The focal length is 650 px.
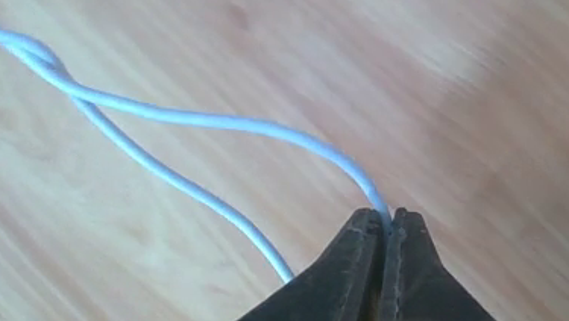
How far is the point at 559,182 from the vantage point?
0.161 metres

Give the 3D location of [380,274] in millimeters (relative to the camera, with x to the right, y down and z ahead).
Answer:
(16, 19, 105)

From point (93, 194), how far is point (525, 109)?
0.160 m

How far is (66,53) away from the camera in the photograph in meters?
0.241

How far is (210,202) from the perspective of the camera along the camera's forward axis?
22.4 centimetres

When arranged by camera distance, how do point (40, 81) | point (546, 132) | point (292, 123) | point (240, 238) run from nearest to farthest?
point (546, 132) < point (292, 123) < point (240, 238) < point (40, 81)

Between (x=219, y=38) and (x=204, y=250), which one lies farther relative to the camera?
(x=204, y=250)

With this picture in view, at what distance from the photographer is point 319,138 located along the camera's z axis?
0.196m

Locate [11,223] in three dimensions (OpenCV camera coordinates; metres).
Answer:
(-0.106, 0.025, 0.280)

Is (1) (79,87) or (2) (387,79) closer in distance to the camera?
(2) (387,79)

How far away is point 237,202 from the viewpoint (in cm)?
21.8

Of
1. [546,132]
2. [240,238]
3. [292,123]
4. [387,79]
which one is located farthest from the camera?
[240,238]

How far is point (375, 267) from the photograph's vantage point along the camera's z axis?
0.354 ft

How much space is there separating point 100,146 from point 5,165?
52mm

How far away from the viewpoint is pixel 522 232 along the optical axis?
0.169 meters

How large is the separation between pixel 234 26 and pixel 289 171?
47 millimetres

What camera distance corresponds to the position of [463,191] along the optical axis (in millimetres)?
175

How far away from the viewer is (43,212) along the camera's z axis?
0.268 metres

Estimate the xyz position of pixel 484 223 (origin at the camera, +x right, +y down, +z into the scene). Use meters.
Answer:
(0.055, 0.018, 0.174)

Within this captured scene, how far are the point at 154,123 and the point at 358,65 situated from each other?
79 millimetres

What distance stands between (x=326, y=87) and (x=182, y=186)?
67 mm

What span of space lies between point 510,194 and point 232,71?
0.092 metres

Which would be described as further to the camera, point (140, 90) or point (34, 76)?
point (34, 76)
